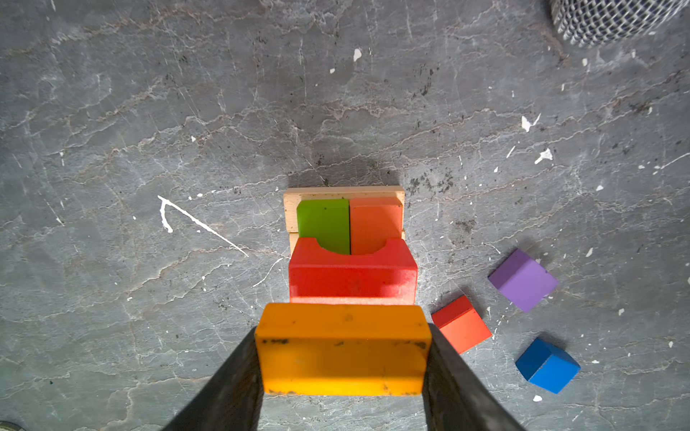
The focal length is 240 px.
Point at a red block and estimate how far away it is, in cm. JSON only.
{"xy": [372, 279], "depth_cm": 11.2}
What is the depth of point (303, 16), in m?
0.135
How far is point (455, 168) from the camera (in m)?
0.158
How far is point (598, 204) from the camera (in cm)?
16.4
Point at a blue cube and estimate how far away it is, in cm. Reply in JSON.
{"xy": [544, 364], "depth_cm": 18.4}
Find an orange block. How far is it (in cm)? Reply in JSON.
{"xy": [458, 320], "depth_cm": 17.3}
